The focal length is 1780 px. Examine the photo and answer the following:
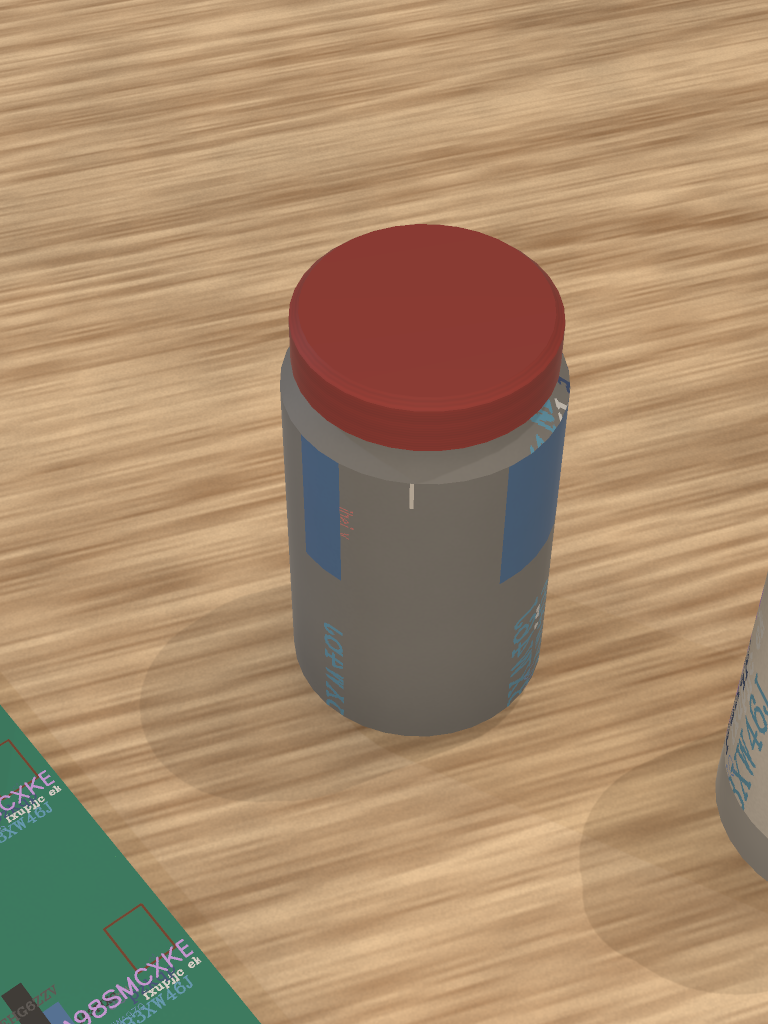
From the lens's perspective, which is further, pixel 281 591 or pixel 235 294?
pixel 235 294

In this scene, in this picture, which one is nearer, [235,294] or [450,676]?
[450,676]

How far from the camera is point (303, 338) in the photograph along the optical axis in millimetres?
354

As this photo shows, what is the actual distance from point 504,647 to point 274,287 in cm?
17.4

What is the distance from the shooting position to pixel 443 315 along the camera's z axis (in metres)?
0.358

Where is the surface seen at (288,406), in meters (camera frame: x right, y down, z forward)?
(-0.020, -0.022, 0.368)

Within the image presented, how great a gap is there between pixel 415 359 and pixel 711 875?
5.57 inches

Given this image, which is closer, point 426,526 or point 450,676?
point 426,526

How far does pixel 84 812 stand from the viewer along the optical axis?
0.392 m

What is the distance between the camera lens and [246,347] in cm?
51.8

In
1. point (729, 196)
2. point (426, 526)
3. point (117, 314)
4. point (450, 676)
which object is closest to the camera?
point (426, 526)

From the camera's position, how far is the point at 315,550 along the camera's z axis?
38.6 centimetres

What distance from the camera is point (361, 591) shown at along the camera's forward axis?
1.260 feet

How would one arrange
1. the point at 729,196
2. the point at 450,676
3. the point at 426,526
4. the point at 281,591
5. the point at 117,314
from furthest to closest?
1. the point at 729,196
2. the point at 117,314
3. the point at 281,591
4. the point at 450,676
5. the point at 426,526

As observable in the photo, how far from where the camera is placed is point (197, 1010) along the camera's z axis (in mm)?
361

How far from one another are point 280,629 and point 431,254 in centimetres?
12.0

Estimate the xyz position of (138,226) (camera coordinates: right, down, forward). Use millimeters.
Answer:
(-77, -89, 554)

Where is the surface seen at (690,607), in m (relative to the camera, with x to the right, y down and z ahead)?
(0.078, 0.024, 0.454)

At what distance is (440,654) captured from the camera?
0.396 meters

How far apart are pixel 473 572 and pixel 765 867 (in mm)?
97

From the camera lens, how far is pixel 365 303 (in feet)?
1.181

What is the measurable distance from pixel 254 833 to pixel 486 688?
0.207ft

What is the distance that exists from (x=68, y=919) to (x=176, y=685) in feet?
0.253
